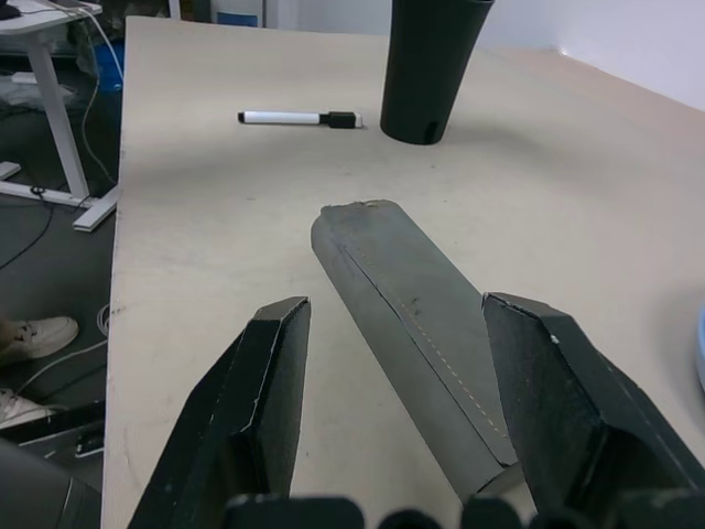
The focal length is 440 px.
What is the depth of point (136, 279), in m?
0.210
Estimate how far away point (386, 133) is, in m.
0.390
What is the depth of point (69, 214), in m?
1.478
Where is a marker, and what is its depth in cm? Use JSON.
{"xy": [336, 120], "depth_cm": 38.3}
